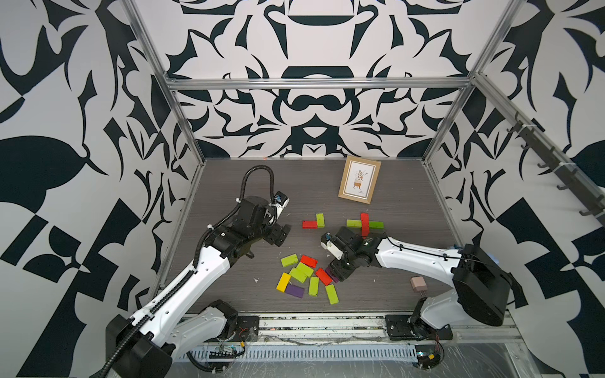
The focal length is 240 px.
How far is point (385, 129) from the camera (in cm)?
114.0
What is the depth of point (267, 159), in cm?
124.4
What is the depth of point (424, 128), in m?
1.140
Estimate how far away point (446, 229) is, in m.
0.995
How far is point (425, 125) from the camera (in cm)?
112.6
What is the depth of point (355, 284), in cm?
84.3
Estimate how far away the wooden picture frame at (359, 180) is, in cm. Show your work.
Endpoints: (354, 200), (364, 159)
True span: about 18.8 cm
Span in pixels = sqrt((364 - 354)^2 + (200 - 159)^2) = 42 px
Distance from the camera = focal length * true span / span in pixels = 240 * 18.8 / 42 = 107.4 cm
